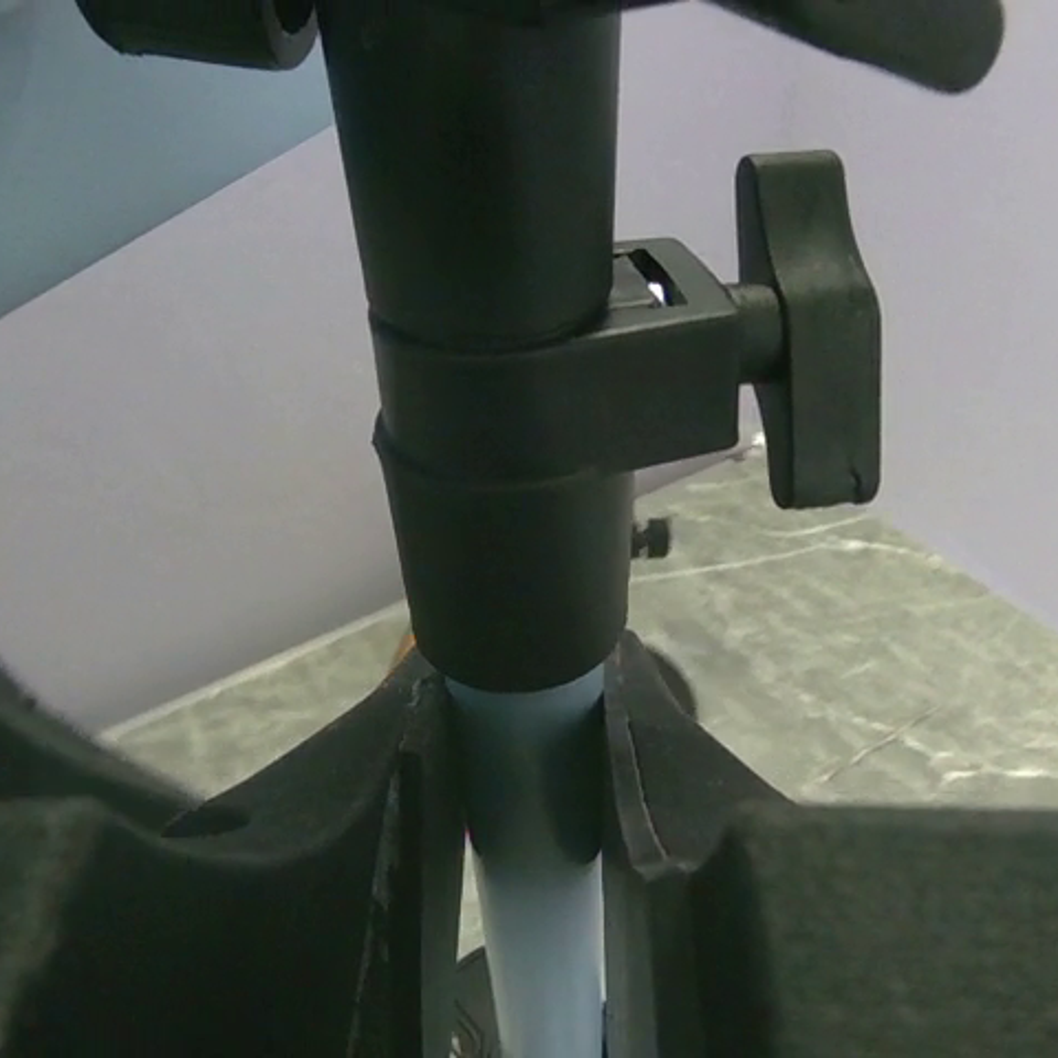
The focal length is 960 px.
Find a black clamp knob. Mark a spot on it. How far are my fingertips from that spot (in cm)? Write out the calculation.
Where the fingertips would meet: pixel (537, 645), depth ≈ 14.9 cm
Black clamp knob: pixel (814, 380), depth ≈ 9.4 cm
Forward = object depth − fingertip depth = 9.4 − 14.9 = -5.5 cm
Right of the fingertips ≈ 2.9 cm
Down from the fingertips ≈ -3.3 cm
Distance = √(forward² + right² + down²) = √((-5.5)² + 2.9² + (-3.3)²) = 7.0 cm
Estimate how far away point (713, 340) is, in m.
0.090
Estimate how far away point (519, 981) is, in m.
0.133
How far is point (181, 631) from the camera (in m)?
0.642
